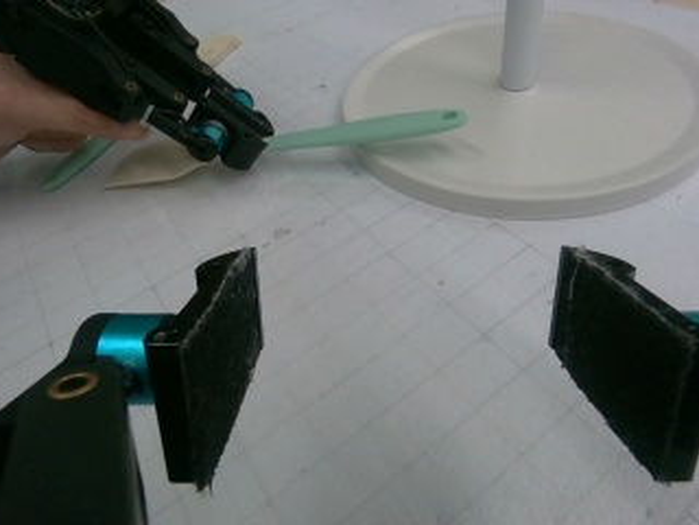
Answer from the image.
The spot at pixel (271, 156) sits 28.0 cm from the camera.
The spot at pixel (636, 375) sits 7.8 cm from the camera.
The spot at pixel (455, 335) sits 18.1 cm from the camera.
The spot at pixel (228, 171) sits 27.6 cm from the camera.
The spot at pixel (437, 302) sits 19.2 cm from the camera.
